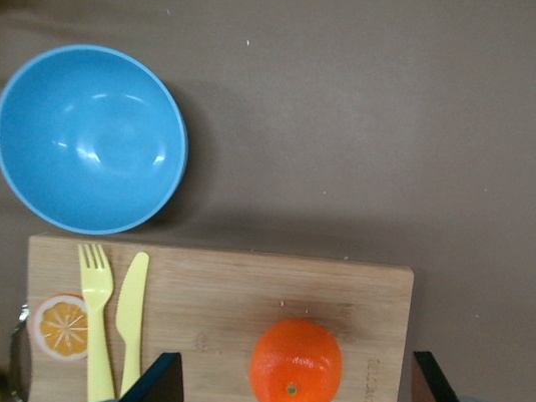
Does the hand's line of travel pass the orange seen at (296, 363) at a distance of 0.03m or less? Answer: No
How should I move, left or right, to get my gripper in line with the wooden cutting board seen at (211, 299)? Reply in plain English. Answer: Left, I think.
gripper pushed 0.1m where it points... still short of the wooden cutting board? Answer: Yes
In 3D, how far are the fingertips from the pale yellow plastic knife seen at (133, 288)? Reply in plain English. Answer: Around 0.225m to the pale yellow plastic knife.
how far is the orange seen at (296, 363) in front of gripper along the direction its pointing
Reply in plain English. Answer: 0.119m forward.
